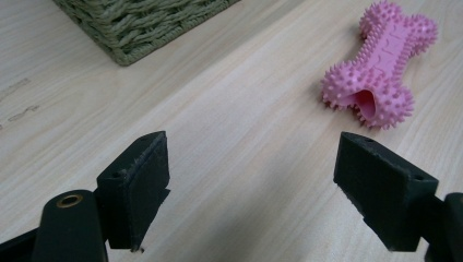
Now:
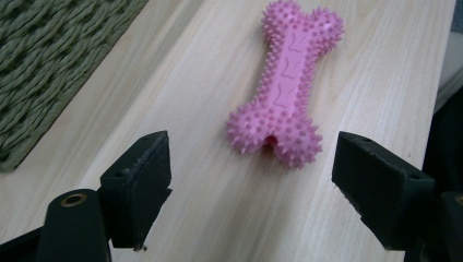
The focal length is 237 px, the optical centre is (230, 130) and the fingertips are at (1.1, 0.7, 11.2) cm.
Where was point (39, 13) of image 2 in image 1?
out of view
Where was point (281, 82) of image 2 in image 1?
[381, 54]
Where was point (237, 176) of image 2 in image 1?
[319, 126]
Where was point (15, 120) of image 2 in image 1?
[152, 22]
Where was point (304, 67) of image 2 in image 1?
[402, 49]
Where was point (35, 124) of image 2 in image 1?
[159, 35]
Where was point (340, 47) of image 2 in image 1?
[424, 57]
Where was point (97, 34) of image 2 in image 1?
out of view
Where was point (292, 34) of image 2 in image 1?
[393, 25]
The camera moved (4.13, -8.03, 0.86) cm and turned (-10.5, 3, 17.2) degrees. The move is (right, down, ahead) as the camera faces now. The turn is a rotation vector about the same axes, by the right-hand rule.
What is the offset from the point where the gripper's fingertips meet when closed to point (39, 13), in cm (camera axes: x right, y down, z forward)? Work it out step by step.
In image 1: out of view, so can't triangulate
Estimated depth: about 12.8 cm
Right of the camera = (x - centre x) * depth / focal length = (39 - 230) * 12.8 / 237 = -10.3 cm
Down from the camera = (y - centre y) * depth / focal length = (13 - 130) * 12.8 / 237 = -6.3 cm
Offset = (right, down, depth) - fingertips = (-10.3, -6.3, 12.8) - (1.1, 0.7, 11.2) = (-11.4, -7.0, 1.6) cm
Between the fingers? no
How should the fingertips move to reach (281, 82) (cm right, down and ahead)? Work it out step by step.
In image 1: (381, 54)
Lens distortion: small
With the camera's turn undone = (381, 54) rotated by (10.5, -3, -17.2) degrees = (340, -38)
Shift in y = -38 - 82 = -120 px
Pixels from centre = -38 - 130 = -168 px
Depth = (focal length * move down - pixels from centre * move ahead) / shift = (237 * (-8.03) - (-168) * 0.86) / (-120) = (-1903.11 - (-144.48)) / (-120) = -1758.63 / (-120) = 14.7 cm
Right of the camera = (x - centre x) * depth / focal length = (281 - 230) * 14.7 / 237 = 3.2 cm
Down from the camera = (y - centre y) * depth / focal length = (82 - 130) * 14.7 / 237 = -3.0 cm
Offset = (right, down, depth) - fingertips = (3.2, -3.0, 14.7) - (1.1, 0.7, 11.2) = (2.1, -3.7, 3.5) cm
Between the fingers? no
